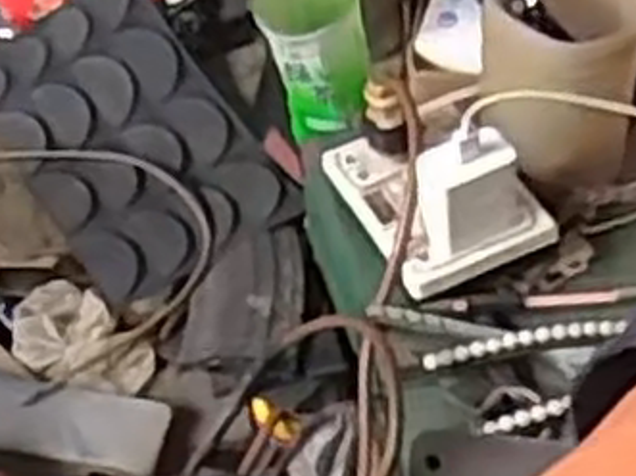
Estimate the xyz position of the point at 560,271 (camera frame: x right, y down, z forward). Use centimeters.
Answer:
(12.6, 1.8, 74.6)

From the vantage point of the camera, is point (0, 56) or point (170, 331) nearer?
point (170, 331)

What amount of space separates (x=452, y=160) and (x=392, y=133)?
74 mm

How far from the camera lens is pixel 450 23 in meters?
0.876

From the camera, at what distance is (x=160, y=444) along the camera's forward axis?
32.10 inches

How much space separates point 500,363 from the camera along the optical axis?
0.702 m

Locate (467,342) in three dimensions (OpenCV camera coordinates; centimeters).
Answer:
(7.5, 5.3, 70.8)

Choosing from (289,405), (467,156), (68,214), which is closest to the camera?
(467,156)

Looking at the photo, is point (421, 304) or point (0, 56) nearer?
point (421, 304)

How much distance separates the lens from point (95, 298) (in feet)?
2.839

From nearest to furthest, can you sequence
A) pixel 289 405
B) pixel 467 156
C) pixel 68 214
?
pixel 467 156 < pixel 289 405 < pixel 68 214

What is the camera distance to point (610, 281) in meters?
0.743

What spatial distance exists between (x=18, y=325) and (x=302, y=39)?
0.254 m

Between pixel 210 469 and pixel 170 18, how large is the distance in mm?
338

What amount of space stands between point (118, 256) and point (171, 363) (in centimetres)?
7.8

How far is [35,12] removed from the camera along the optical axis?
1.011m

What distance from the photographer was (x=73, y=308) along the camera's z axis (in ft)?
2.887

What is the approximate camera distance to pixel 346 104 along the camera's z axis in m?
0.895

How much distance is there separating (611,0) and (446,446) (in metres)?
0.251

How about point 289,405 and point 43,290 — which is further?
point 43,290

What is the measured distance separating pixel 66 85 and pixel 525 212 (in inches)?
14.02

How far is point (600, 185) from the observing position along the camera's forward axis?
0.764 metres

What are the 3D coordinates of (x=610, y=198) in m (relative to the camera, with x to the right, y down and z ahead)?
(0.156, -0.021, 0.767)
